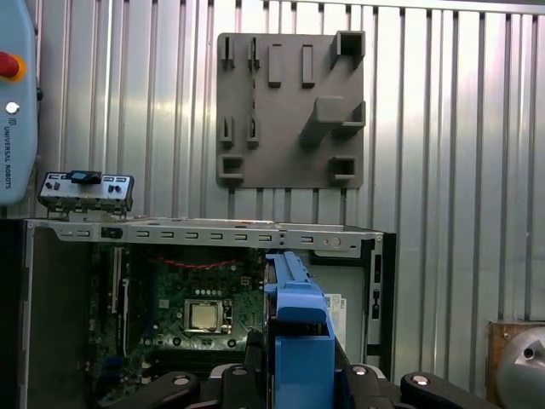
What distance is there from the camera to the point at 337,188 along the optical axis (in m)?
0.479

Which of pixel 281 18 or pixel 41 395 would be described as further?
pixel 281 18

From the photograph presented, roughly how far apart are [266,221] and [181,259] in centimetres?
12.7

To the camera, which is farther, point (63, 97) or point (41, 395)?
point (63, 97)

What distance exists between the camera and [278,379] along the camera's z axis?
4.51 inches

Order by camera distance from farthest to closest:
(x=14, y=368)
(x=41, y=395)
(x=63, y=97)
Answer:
(x=63, y=97) → (x=41, y=395) → (x=14, y=368)

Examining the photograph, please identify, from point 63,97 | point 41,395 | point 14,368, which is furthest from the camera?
point 63,97

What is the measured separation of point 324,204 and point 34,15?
48.5cm

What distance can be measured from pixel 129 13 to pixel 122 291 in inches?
15.11

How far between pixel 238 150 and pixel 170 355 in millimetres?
294

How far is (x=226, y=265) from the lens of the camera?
45.6 cm

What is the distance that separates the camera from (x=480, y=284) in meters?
0.489

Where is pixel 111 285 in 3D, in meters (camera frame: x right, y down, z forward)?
(-0.215, 0.103, 0.447)

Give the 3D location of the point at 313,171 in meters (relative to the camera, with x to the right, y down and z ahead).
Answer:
(0.058, -0.052, 0.474)

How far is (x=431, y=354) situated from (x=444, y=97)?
1.233 ft

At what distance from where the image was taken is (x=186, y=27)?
475 millimetres

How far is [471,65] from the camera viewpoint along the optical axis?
49.0 cm

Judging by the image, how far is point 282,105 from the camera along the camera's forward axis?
47.1 centimetres

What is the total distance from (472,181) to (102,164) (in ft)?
1.741

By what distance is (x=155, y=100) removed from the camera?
0.471 meters

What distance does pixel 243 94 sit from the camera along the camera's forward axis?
469 millimetres

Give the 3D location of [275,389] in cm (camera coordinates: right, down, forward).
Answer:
(0.1, 6.2, 11.4)

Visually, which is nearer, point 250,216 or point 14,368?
point 14,368
